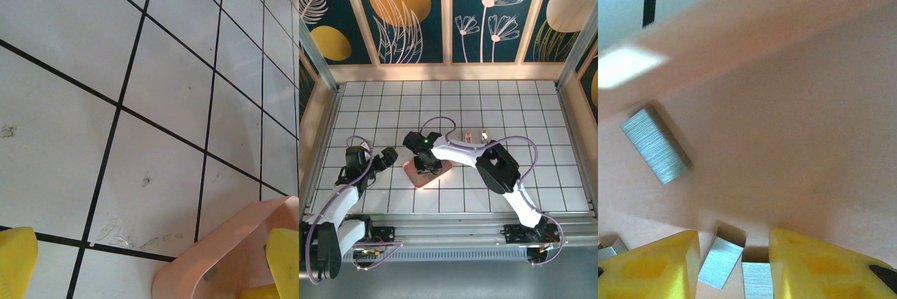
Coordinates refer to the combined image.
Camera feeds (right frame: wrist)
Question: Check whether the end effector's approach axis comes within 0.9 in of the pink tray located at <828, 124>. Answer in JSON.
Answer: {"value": false}

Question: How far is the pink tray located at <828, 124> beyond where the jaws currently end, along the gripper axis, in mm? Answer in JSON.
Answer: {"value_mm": 8}

